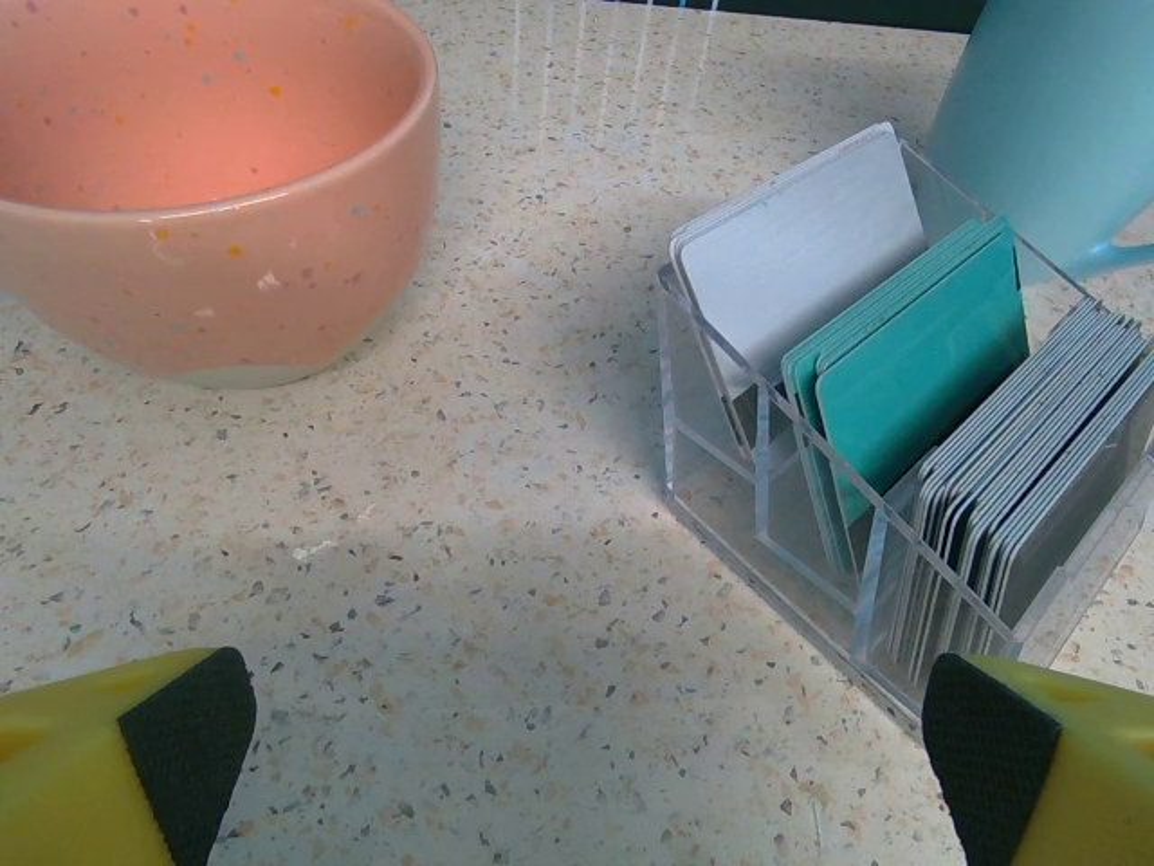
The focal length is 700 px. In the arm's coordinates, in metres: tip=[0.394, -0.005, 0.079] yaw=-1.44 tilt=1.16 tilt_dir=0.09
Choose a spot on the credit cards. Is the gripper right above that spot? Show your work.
Credit cards: at (920, 379)
Going straight down, the gripper lands at: (551, 801)
Offset right in the picture: about 0.077 m
Offset up in the picture: about 0.079 m
Picture right, in the arm's axes = (cos(yaw), sin(yaw)) = (cos(-1.44), sin(-1.44)) = (0.130, -0.991)
Picture up, in the arm's axes = (-sin(yaw), cos(yaw)) = (0.991, 0.130)
Move = offset right * picture right + offset up * picture up = 0.077 * (0.130, -0.991) + 0.079 * (0.991, 0.130) = (0.088, -0.066) m
Target = tip + move = (0.394, -0.005) + (0.088, -0.066) = (0.482, -0.071) m
Distance to move = sqrt(0.088^2 + (-0.066)^2) = 0.110 m
Lined up (within 0.02 m)? 0.110 >= 0.02, so no
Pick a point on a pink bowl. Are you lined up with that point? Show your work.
Pink bowl: at (208, 181)
Going straight down, the gripper lands at: (551, 801)
Offset right in the picture: about -0.117 m
Offset up in the picture: about 0.164 m
Picture right, in the arm's axes = (cos(yaw), sin(yaw)) = (cos(-1.44), sin(-1.44)) = (0.130, -0.991)
Picture up, in the arm's axes = (-sin(yaw), cos(yaw)) = (0.991, 0.130)
Move = offset right * picture right + offset up * picture up = -0.117 * (0.130, -0.991) + 0.164 * (0.991, 0.130) = (0.147, 0.137) m
Target = tip + move = (0.394, -0.005) + (0.147, 0.137) = (0.541, 0.132) m
Distance to move = sqrt(0.147^2 + 0.137^2) = 0.201 m
Lined up (within 0.02 m)? 0.201 >= 0.02, so no
